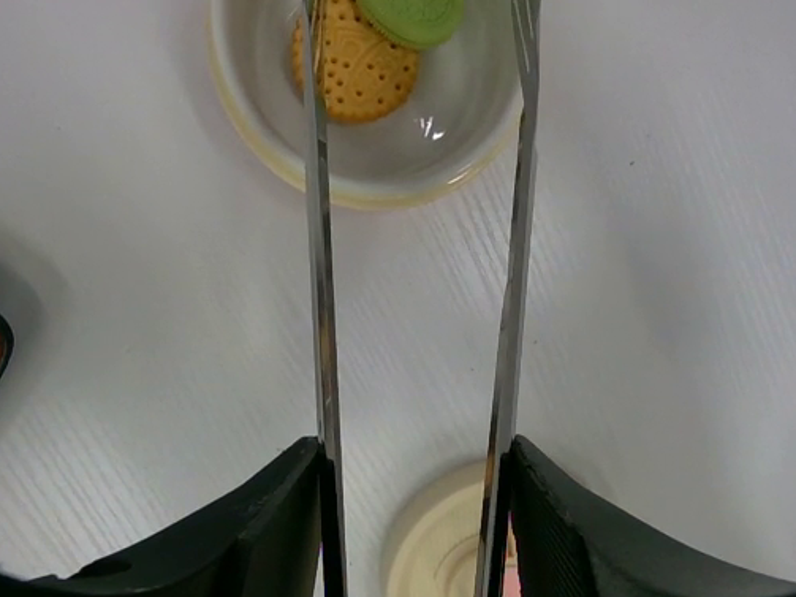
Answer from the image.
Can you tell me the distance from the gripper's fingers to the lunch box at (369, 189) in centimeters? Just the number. 10.5
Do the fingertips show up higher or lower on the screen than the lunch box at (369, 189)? lower
